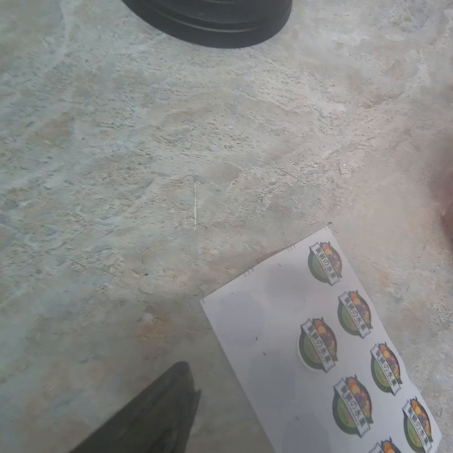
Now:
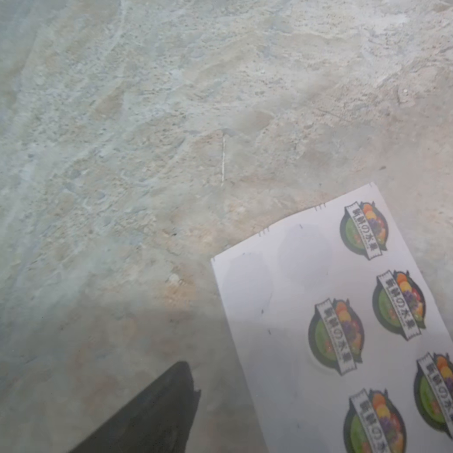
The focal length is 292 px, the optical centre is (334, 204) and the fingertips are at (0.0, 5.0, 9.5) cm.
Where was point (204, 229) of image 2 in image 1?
[178, 270]
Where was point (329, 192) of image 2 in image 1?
[290, 239]
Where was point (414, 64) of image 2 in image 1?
[350, 145]
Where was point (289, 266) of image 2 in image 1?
[275, 298]
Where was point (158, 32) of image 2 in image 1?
[115, 62]
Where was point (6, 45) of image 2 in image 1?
out of view
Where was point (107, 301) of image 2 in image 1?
[67, 345]
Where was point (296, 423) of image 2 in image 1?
[295, 417]
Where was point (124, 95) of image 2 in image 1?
[74, 123]
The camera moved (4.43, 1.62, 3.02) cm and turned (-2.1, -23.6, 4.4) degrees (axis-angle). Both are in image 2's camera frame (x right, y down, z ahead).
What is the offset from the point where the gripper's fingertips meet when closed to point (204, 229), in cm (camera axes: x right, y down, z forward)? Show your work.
Same point in image 1: (178, 270)
Lens distortion: small
With the camera's turn undone = (178, 270) rotated by (2.1, 23.6, -4.4) degrees = (316, 258)
Parallax in x = 316 - 204 = 112 px
Pixels from centre = 316 - 334 = -18 px
Depth = (focal length * move right - pixels from centre * move ahead) / parallax = (292 * 4.43 - (-18) * 3.02) / 112 = (1293.56 - (-54.36)) / 112 = 1347.92 / 112 = 12.0 cm
Right of the camera = (x - centre x) * depth / focal length = (204 - 334) * 12.0 / 292 = -5.3 cm
Down from the camera = (y - centre y) * depth / focal length = (229 - 204) * 12.0 / 292 = 1.0 cm
From the fingertips = (right, down, depth) - fingertips = (-5.3, 1.0, 12.0) - (0.0, 5.0, 9.5) = (-5.3, -4.0, 2.5) cm
Between the fingers? no
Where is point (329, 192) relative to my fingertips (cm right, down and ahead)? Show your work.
Same point in image 1: (290, 239)
Lens distortion: small
With the camera's turn undone = (290, 239) rotated by (2.1, 23.6, -4.4) degrees = (415, 227)
Parallax in x = 415 - 329 = 86 px
Pixels from centre = 415 - 334 = 81 px
Depth = (focal length * move right - pixels from centre * move ahead) / parallax = (292 * 4.43 - 81 * 3.02) / 86 = (1293.56 - 244.62) / 86 = 1048.94 / 86 = 12.2 cm
Right of the camera = (x - centre x) * depth / focal length = (329 - 334) * 12.2 / 292 = -0.2 cm
Down from the camera = (y - centre y) * depth / focal length = (192 - 204) * 12.2 / 292 = -0.5 cm
From the fingertips = (right, down, depth) - fingertips = (-0.2, -0.5, 12.2) - (0.0, 5.0, 9.5) = (-0.2, -5.5, 2.7) cm
Between the fingers? no
